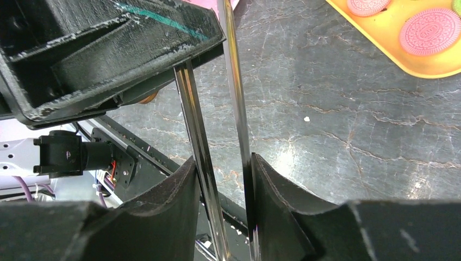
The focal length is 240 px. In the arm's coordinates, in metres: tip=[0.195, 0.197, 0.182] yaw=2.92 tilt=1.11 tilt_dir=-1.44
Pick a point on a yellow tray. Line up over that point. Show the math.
Yellow tray: at (380, 26)
Spot straight below the gripper: (307, 156)
Gap right in the image ≈ 0.087 m
Gap up in the image ≈ 0.137 m
Image right, in the arm's axes = (cos(yaw), sin(yaw)) = (cos(2.92), sin(2.92)) = (-0.976, 0.220)
Image up, in the arm's axes = (-sin(yaw), cos(yaw)) = (-0.220, -0.976)
Move = gap right × image right + gap up × image up = 0.087 × (-0.976, 0.220) + 0.137 × (-0.220, -0.976) = (-0.115, -0.115) m
Target = tip + move = (0.195, 0.197) + (-0.115, -0.115) = (0.080, 0.082) m
Length of the move = √((-0.115)² + (-0.115)²) = 0.163 m
Lined up before moving (within 0.02 m)? 0.163 ≥ 0.02, so no
